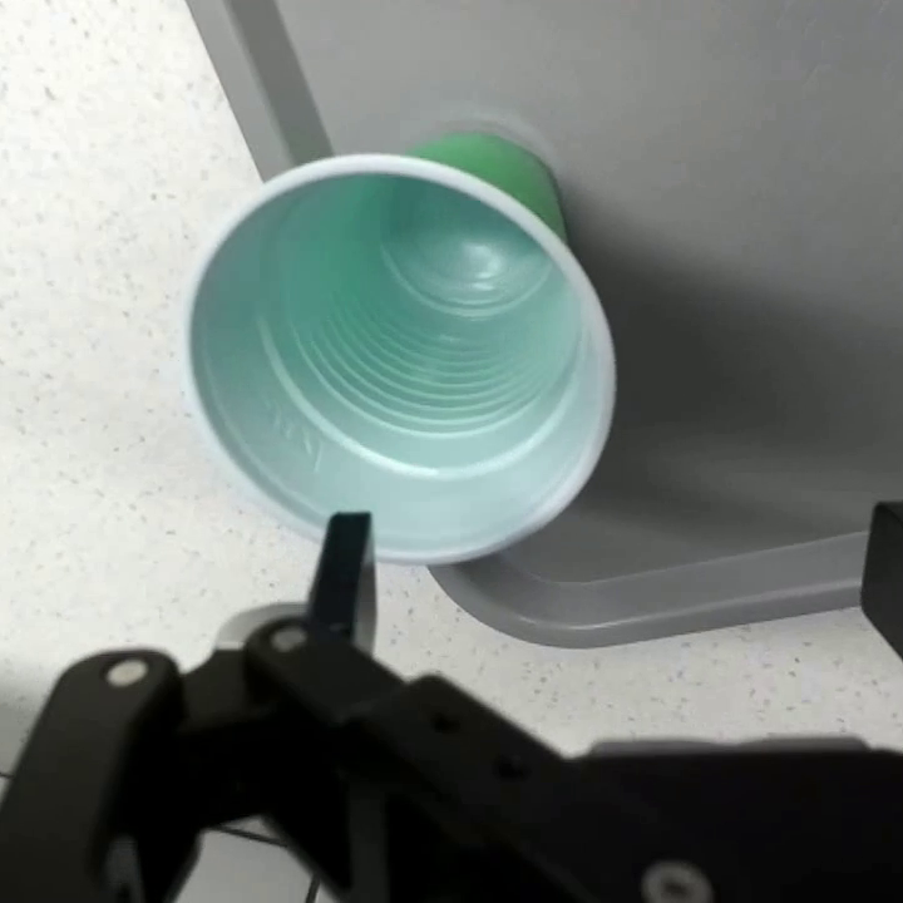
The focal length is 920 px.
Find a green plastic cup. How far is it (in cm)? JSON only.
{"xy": [398, 359], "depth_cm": 26.5}
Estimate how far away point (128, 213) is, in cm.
30.9
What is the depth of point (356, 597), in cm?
12.9
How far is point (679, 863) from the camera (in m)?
0.070
